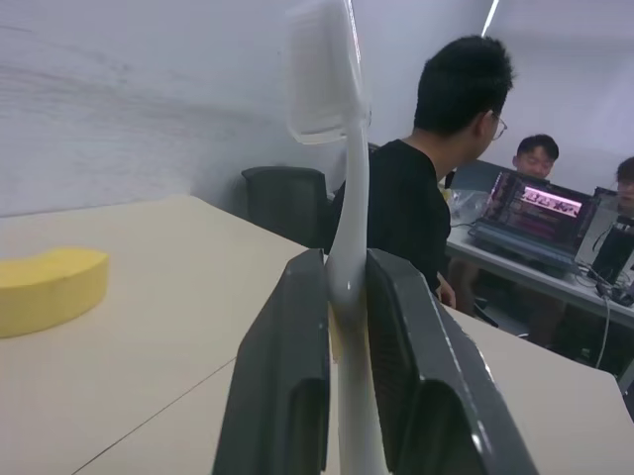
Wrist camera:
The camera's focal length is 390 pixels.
Which sits closer to the camera, the spot at pixel <97, 113> or the spot at pixel <305, 19>, in this frame?
the spot at pixel <305, 19>
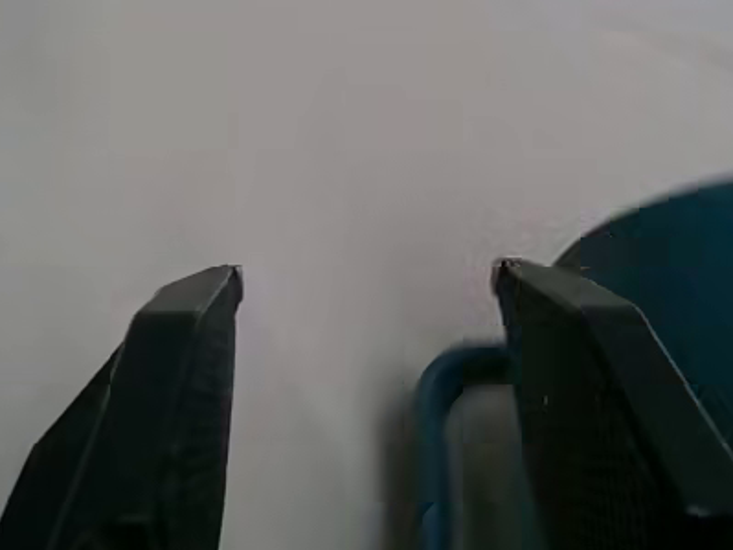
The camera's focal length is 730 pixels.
Which sits closer to the camera, the spot at pixel <157, 423> or the spot at pixel <359, 495>, in this frame?
the spot at pixel <157, 423>
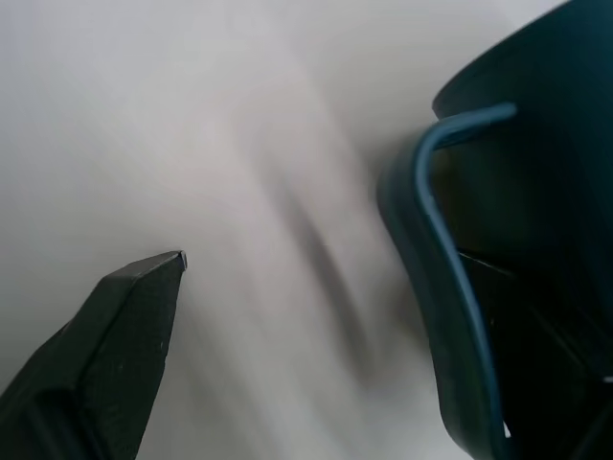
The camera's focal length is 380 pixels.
Which sits closer to the camera, the spot at pixel <556, 359> or the spot at pixel <306, 216>, in this frame?
the spot at pixel <556, 359>
